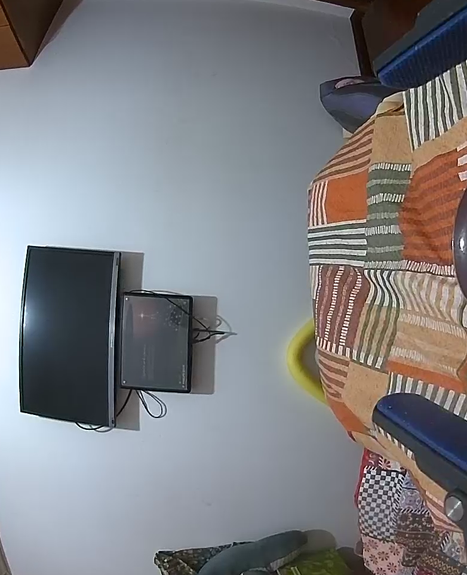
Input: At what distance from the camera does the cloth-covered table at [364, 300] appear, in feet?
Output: The camera is 2.3 ft from the cloth-covered table at [364, 300].
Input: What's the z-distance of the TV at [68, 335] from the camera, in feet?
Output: Its depth is about 4.6 ft.
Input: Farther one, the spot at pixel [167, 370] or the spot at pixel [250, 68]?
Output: The spot at pixel [250, 68].
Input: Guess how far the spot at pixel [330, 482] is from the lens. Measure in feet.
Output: 4.9 ft, roughly.
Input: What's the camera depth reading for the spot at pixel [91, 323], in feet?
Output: That's 4.6 ft.
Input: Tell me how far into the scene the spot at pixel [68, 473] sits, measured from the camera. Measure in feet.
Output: Its depth is about 4.5 ft.
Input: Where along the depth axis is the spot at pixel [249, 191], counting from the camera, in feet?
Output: 5.3 ft or so.
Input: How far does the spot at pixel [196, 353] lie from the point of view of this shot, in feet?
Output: Its depth is about 4.9 ft.
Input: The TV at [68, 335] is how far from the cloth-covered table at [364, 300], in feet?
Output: Roughly 3.8 ft in a straight line.
